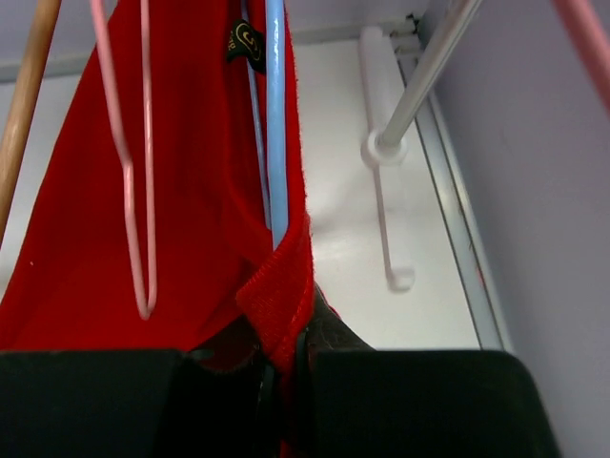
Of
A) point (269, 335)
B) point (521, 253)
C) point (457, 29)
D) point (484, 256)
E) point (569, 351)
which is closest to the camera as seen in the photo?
point (269, 335)

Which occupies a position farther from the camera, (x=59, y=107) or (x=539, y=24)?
(x=59, y=107)

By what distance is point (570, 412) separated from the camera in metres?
0.43

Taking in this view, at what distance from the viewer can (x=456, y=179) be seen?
0.54 meters

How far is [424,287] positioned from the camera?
0.49 meters

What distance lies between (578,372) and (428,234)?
225mm

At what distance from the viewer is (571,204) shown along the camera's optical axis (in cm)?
38.1

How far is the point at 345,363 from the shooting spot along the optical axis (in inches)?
1.30

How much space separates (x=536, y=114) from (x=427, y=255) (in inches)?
8.09

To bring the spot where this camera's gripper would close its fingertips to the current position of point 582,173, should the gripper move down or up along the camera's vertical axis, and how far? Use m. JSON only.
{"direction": "up", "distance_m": 0.076}

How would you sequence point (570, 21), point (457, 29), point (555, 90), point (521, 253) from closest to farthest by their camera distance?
point (570, 21), point (457, 29), point (555, 90), point (521, 253)

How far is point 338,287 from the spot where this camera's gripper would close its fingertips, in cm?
33.9

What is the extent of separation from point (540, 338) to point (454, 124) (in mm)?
313

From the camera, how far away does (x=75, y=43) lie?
51.0cm

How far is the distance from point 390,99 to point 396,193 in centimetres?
14.0

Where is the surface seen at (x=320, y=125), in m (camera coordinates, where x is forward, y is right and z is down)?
(0.529, 0.019, -0.149)

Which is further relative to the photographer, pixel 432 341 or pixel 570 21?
pixel 432 341

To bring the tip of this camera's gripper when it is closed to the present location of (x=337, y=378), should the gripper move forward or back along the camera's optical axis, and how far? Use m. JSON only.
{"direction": "back", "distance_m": 0.117}

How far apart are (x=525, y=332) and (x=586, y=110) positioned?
28.0 cm

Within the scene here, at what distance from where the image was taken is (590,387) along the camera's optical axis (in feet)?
1.31

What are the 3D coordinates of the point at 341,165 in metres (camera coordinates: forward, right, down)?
(0.519, 0.048, -0.091)

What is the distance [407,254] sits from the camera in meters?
0.48

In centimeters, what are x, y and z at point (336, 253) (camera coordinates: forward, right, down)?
(49.1, 3.9, 2.8)

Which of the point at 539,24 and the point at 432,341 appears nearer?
the point at 539,24

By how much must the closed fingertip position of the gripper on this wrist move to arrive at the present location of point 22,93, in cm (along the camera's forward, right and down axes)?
(2.7, -13.0, -8.5)

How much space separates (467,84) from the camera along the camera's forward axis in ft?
1.67

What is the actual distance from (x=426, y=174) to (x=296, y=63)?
0.811ft
